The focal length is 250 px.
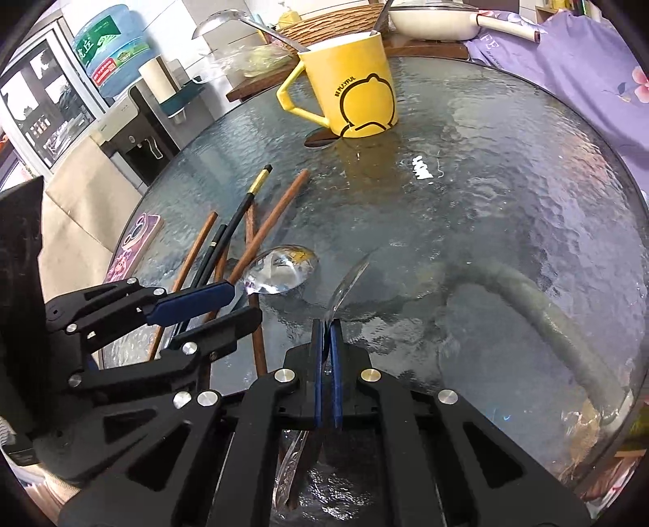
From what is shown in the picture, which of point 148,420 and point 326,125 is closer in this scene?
point 148,420

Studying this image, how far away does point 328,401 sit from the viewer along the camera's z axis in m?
0.114

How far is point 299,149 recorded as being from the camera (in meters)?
0.262

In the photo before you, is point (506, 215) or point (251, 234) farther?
point (251, 234)

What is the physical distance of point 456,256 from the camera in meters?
0.139

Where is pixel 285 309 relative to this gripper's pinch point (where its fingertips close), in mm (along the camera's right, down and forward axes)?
(-26, -6, 29)

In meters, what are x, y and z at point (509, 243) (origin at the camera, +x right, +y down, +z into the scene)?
(0.121, -0.012, 0.129)

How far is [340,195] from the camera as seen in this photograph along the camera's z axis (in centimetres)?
19.8

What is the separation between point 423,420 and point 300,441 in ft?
0.249

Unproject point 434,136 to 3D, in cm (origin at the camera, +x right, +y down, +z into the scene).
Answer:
(10.9, -12.5, 20.7)

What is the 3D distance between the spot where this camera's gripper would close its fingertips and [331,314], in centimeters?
1.5

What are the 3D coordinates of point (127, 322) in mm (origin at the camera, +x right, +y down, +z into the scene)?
(-109, 33, 104)

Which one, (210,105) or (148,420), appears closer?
(148,420)

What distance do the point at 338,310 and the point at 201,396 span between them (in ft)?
0.310

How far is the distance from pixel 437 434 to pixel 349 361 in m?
0.045

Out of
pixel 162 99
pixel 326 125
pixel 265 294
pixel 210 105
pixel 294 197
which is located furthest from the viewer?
pixel 210 105

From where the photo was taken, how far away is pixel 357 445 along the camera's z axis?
10.0 cm

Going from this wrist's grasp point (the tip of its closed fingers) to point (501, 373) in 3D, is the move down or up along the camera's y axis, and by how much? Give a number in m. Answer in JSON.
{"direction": "down", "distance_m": 0.021}

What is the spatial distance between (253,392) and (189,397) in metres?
0.023

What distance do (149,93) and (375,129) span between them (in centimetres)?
82.6

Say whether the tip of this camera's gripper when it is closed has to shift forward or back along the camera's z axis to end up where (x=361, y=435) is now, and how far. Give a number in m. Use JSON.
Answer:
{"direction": "back", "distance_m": 0.026}

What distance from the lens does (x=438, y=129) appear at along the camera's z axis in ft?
0.693

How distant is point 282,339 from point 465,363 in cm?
10.7

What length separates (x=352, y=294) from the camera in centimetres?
14.9

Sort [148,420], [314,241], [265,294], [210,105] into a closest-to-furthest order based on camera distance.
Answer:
[148,420]
[265,294]
[314,241]
[210,105]

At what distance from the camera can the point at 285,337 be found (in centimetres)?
14.8

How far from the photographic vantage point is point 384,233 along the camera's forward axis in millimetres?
165
